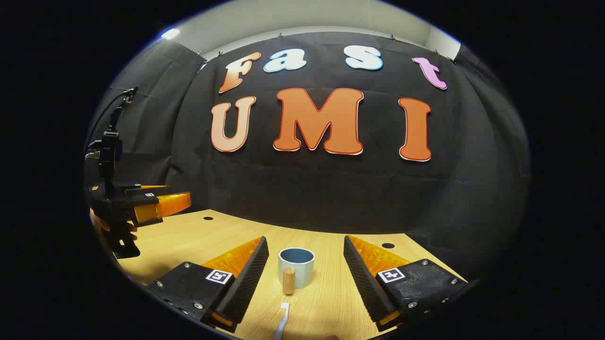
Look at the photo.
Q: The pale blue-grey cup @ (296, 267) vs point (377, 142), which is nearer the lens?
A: The pale blue-grey cup @ (296, 267).
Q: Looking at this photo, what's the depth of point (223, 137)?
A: 73 cm.
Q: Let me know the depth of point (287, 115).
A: 61 cm.
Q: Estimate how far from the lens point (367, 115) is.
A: 53 cm.
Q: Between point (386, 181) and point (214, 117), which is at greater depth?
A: Point (214, 117).
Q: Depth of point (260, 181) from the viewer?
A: 72 cm.
